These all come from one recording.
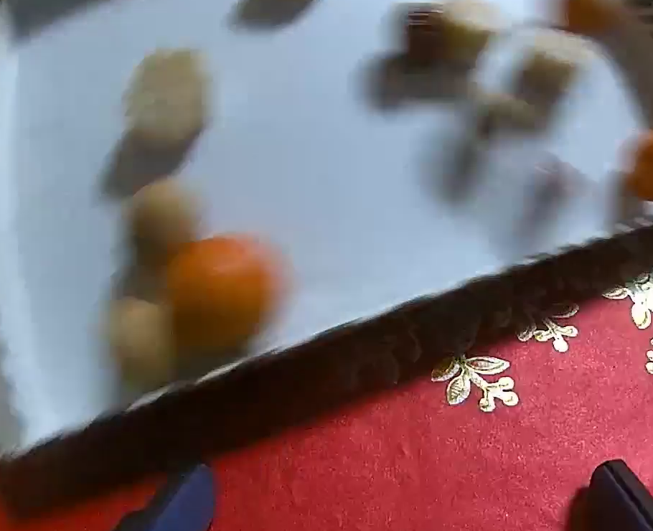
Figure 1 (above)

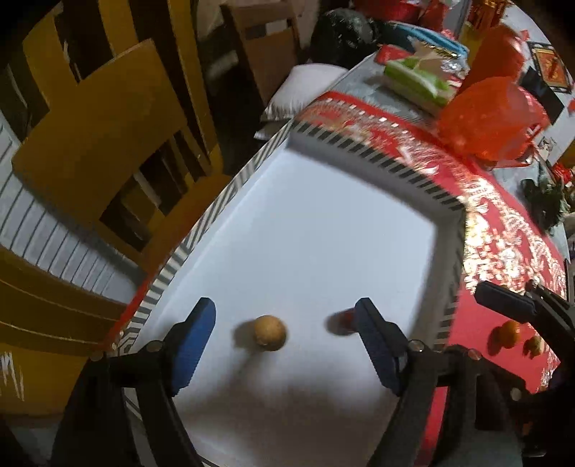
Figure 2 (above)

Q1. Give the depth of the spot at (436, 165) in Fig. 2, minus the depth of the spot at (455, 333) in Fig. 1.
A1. 12.0cm.

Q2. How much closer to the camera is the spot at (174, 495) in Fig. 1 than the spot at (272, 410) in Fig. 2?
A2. 4.9cm.

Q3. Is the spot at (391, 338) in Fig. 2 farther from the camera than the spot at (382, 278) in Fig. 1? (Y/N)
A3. N.

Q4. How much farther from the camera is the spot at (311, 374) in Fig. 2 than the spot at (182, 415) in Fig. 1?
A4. 2.3cm.

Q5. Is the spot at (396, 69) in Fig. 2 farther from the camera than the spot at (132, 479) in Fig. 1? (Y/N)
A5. Y.

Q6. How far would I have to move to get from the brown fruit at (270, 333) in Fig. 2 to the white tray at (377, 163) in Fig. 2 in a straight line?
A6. 19.9cm.

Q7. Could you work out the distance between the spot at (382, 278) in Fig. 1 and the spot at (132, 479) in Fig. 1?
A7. 9.9cm.

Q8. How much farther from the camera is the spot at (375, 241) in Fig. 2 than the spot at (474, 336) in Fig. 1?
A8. 6.7cm.

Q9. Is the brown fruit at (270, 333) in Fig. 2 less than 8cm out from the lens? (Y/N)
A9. N.

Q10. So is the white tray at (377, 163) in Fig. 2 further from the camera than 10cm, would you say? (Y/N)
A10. Y.

